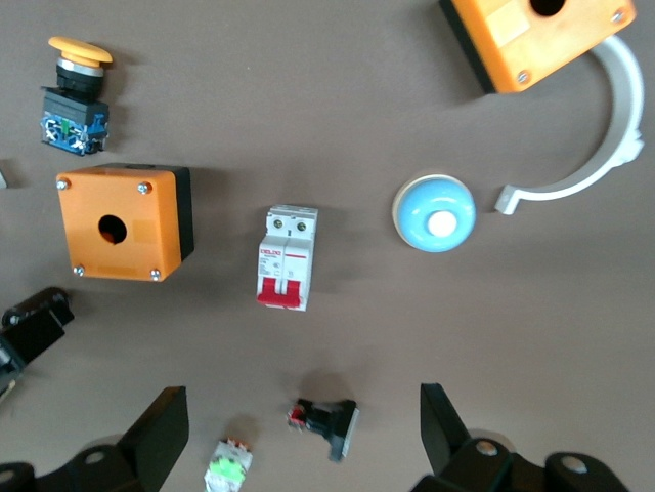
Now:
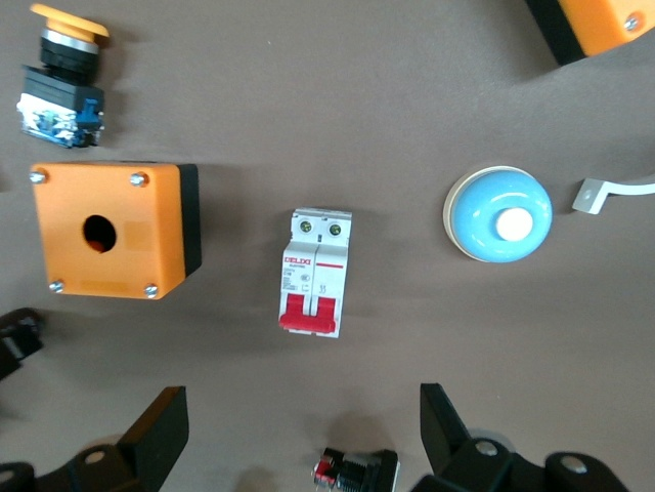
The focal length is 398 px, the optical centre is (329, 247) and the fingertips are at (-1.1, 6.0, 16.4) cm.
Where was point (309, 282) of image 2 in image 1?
[280, 268]
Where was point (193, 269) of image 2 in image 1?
[187, 254]
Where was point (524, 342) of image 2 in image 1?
[456, 315]
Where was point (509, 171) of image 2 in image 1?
[442, 180]
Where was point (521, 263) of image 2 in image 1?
[454, 252]
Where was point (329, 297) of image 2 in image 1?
[295, 280]
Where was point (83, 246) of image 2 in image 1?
[99, 239]
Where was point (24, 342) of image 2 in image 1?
[56, 315]
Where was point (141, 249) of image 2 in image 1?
[147, 242]
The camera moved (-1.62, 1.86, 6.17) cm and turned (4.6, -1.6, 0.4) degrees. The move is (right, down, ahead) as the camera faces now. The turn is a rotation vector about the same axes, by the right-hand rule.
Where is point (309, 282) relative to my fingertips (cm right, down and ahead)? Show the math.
Same point in image 1: (280, 268)
Lens distortion: small
With the camera's turn undone = (280, 268) rotated by (-4.6, 1.6, -0.4) degrees = (291, 300)
Parallax in x = 291 - 309 = -18 px
Pixels from centre = 291 - 329 = -38 px
Depth = (focal length * move right - pixels from centre * move ahead) / parallax = (398 * (-1.62) - (-38) * 6.17) / (-18) = (-644.76 - (-234.46)) / (-18) = -410.3 / (-18) = 22.8 cm
Right of the camera = (x - centre x) * depth / focal length = (309 - 329) * 22.8 / 398 = -1.1 cm
Down from the camera = (y - centre y) * depth / focal length = (282 - 247) * 22.8 / 398 = 2.0 cm
From the fingertips = (right, down, depth) - fingertips = (-1.1, 2.0, 22.8) - (-1.1, 6.0, 16.4) = (0.0, -4.0, 6.4) cm
Is that point where the fingertips would close? no
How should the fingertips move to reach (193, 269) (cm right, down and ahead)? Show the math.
Same point in image 1: (187, 254)
Lens distortion: small
With the camera's turn undone = (187, 254) rotated by (-4.6, 1.6, -0.4) degrees = (199, 287)
Parallax in y = 287 - 269 = 18 px
Pixels from centre = 287 - 247 = 40 px
Depth = (focal length * move down - pixels from centre * move ahead) / parallax = (398 * 1.86 - 40 * 6.17) / 18 = (740.28 - 246.8) / 18 = 493.48 / 18 = 27.4 cm
Right of the camera = (x - centre x) * depth / focal length = (193 - 329) * 27.4 / 398 = -9.4 cm
Down from the camera = (y - centre y) * depth / focal length = (269 - 247) * 27.4 / 398 = 1.5 cm
From the fingertips = (right, down, depth) - fingertips = (-9.4, 1.5, 27.4) - (-1.1, 6.0, 16.4) = (-8.3, -4.5, 11.0) cm
Is that point where the fingertips would close? no
